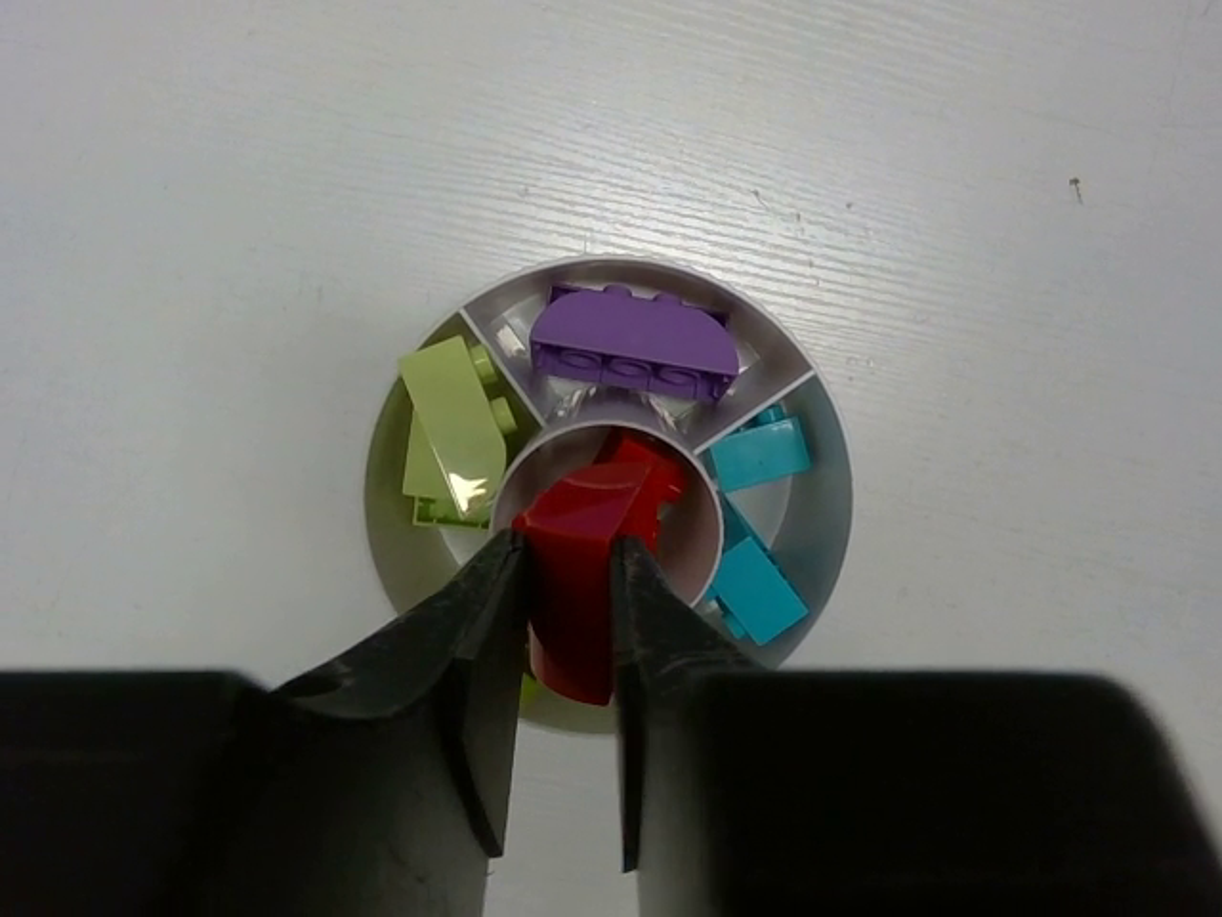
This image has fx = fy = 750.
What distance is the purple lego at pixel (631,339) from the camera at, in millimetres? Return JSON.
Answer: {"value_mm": 223}
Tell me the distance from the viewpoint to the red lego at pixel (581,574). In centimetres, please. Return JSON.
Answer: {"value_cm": 14.0}
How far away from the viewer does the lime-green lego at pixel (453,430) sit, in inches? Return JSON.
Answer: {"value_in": 8.0}
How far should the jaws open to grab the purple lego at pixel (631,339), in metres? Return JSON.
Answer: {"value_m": 0.029}
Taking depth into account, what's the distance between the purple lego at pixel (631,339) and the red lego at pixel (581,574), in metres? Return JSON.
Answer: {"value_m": 0.102}
